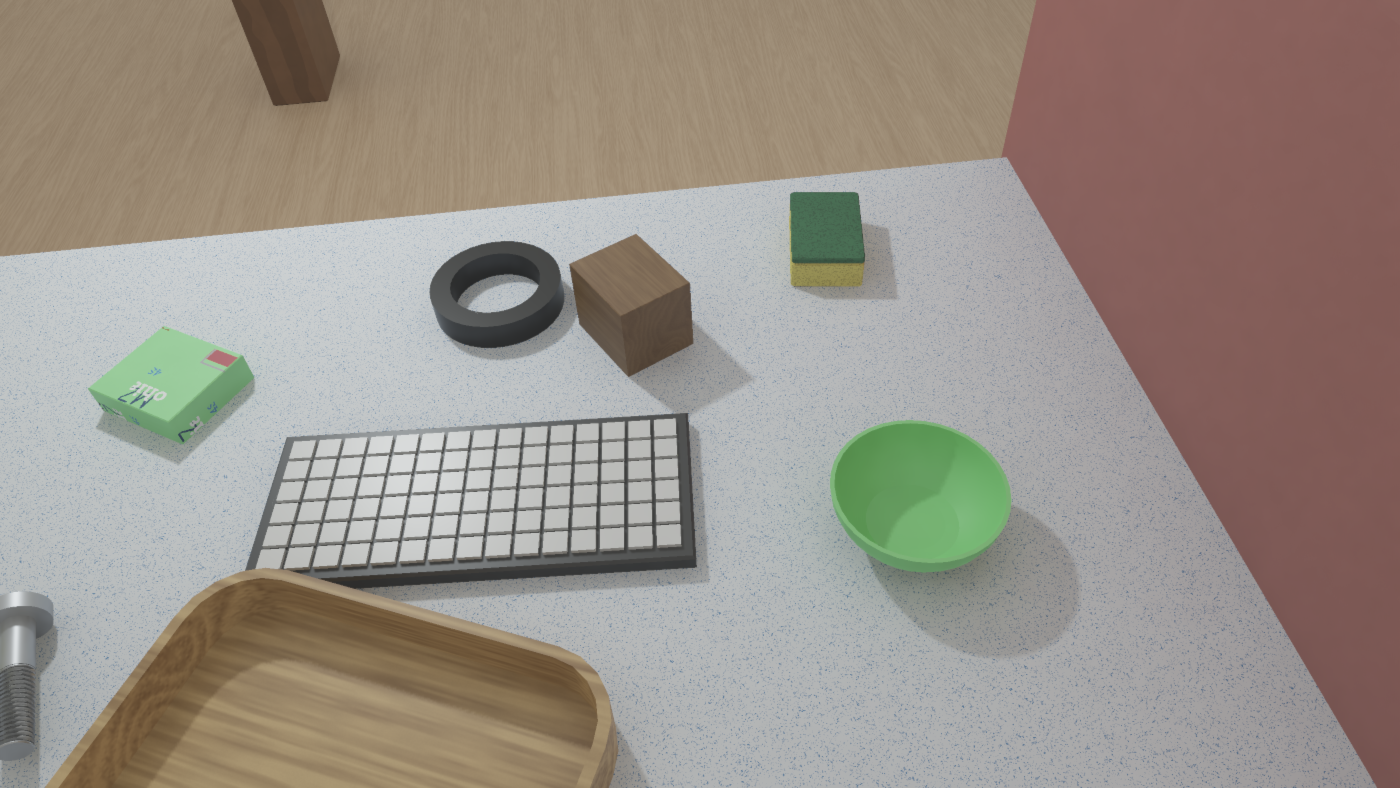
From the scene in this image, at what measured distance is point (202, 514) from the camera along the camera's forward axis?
69.9 cm

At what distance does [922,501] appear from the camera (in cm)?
68.0

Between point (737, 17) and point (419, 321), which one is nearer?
point (419, 321)

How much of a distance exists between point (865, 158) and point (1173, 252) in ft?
4.54

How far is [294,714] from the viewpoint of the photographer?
59.0cm

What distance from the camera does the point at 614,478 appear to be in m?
0.69

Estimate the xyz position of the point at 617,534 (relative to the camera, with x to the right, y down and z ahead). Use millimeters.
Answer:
(-55, 94, 654)

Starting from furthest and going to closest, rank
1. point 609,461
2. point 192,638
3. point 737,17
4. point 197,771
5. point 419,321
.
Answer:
point 737,17
point 419,321
point 609,461
point 192,638
point 197,771

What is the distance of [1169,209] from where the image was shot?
68.5cm

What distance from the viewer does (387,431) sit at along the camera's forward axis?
728 mm

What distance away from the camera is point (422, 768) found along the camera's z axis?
56.5cm

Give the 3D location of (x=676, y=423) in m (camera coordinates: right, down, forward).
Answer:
(-0.017, 0.022, 0.723)

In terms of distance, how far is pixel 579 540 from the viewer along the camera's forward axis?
652 mm

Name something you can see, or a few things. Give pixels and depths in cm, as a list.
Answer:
- sponge (826,239): 83.5 cm
- keyboard (482,502): 67.6 cm

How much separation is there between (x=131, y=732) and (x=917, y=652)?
470 millimetres

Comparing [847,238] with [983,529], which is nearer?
[983,529]

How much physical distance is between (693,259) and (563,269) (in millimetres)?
116

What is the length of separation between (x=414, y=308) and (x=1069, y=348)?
547mm
